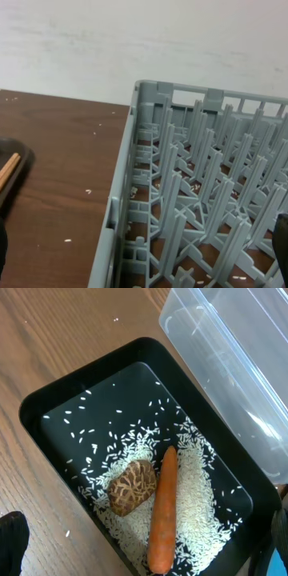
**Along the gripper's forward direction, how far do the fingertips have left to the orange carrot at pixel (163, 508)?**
14.3 centimeters.

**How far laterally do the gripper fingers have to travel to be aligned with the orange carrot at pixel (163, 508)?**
1.4 centimeters to the right.

